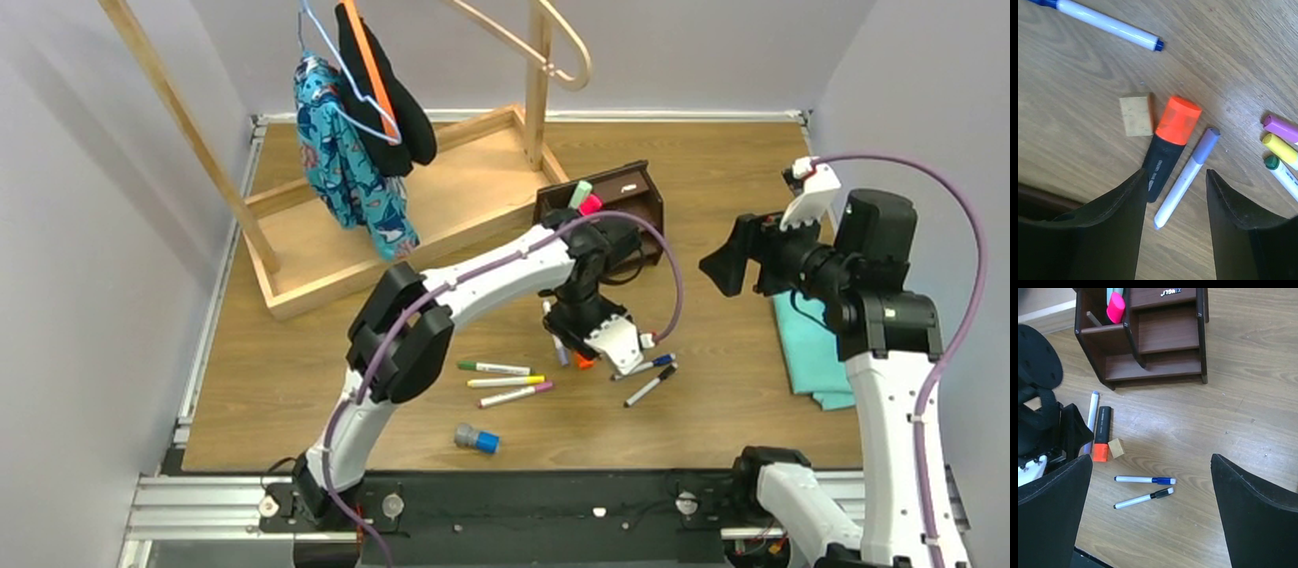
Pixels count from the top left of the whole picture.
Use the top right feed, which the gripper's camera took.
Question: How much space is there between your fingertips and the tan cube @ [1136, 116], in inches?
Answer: 2.4 in.

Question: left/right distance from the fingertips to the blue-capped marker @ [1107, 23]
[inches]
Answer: About 1.8 in to the left.

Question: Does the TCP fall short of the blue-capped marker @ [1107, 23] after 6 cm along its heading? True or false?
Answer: true

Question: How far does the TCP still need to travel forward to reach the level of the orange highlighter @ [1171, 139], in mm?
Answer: 39 mm ahead.

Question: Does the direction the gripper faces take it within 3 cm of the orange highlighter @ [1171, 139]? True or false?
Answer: true

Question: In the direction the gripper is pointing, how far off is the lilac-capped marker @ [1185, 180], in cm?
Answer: 2.8 cm or so.

